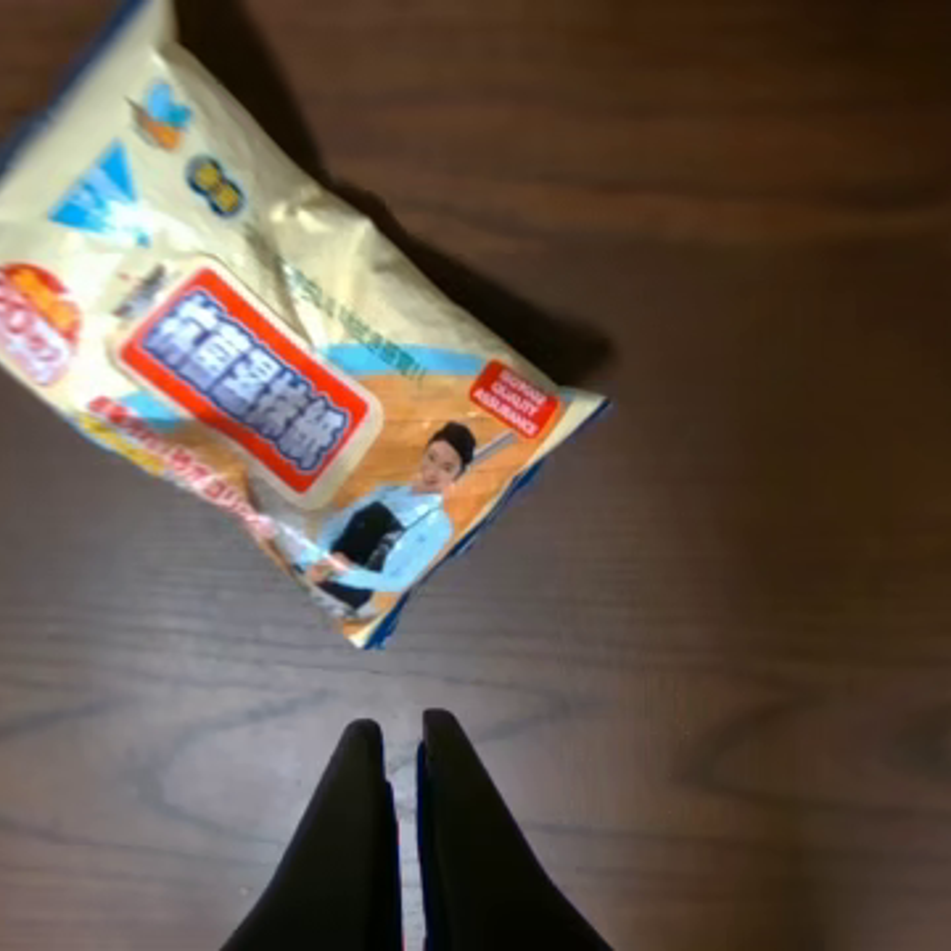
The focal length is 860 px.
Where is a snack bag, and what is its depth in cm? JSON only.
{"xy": [178, 289], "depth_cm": 28.0}
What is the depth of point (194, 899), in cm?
38.0
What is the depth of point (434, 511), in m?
0.293
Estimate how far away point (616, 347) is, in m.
0.322
